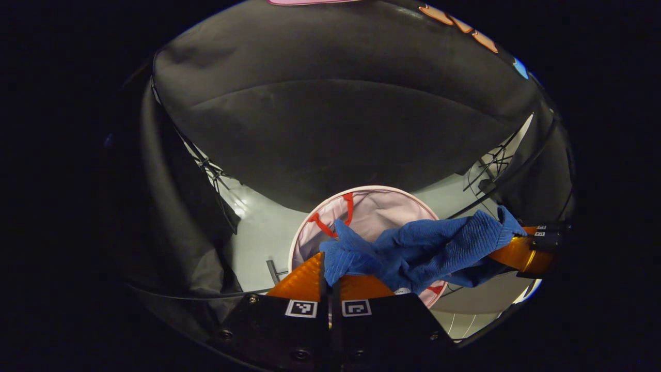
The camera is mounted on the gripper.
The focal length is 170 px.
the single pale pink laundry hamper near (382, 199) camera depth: 37.6 centimetres
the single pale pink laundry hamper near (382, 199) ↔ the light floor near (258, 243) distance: 58.0 centimetres
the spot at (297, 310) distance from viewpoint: 5.9 centimetres
